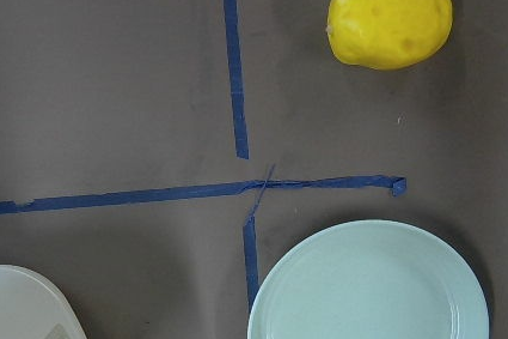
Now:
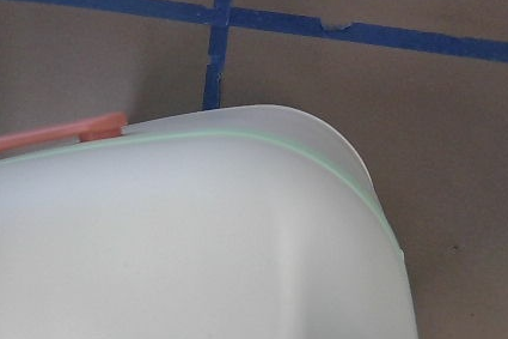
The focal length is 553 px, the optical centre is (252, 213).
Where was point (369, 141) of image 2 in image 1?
[69, 269]
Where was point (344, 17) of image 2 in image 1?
[28, 197]
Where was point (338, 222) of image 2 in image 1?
out of view
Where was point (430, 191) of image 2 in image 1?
[118, 291]
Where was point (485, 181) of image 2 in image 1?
[149, 276]
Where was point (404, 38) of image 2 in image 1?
[69, 202]
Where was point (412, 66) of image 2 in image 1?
[80, 217]
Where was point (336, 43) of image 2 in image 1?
[28, 214]
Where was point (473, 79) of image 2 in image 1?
[119, 217]
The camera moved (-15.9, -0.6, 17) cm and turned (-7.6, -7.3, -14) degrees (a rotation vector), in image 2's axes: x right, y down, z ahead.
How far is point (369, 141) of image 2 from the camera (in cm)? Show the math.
Same point in image 1: (69, 269)
Lens distortion: small
With the camera's turn undone = (69, 269) rotated by (7.6, 7.3, 14) degrees = (145, 159)
Shift in x = 145 - 369 = -224 px
Pixels from centre = 145 - 252 = -107 px
Depth = (focal length × move right - pixels from centre × move ahead) / shift = (553 × (-15.9) - (-107) × 17) / (-224) = (-8792.7 - (-1819)) / (-224) = -6973.7 / (-224) = 31.1 cm
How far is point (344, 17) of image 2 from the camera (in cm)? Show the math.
Same point in image 1: (28, 197)
Lens distortion: small
With the camera's turn undone = (28, 197) rotated by (7.6, 7.3, 14) degrees = (121, 81)
Shift in x = 121 - 344 = -223 px
Pixels from centre = 121 - 252 = -131 px
Depth = (focal length × move right - pixels from centre × move ahead) / shift = (553 × (-15.9) - (-131) × 17) / (-223) = (-8792.7 - (-2227)) / (-223) = -6565.7 / (-223) = 29.4 cm
